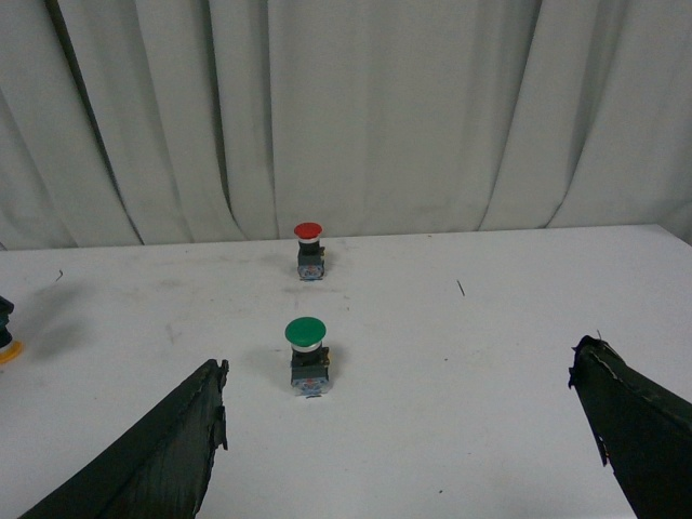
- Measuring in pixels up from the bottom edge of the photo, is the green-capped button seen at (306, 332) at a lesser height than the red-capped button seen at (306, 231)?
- yes
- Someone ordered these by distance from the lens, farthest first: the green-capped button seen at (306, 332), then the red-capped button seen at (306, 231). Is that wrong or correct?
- wrong
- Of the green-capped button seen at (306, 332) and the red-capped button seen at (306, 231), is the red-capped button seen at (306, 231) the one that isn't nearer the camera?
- yes
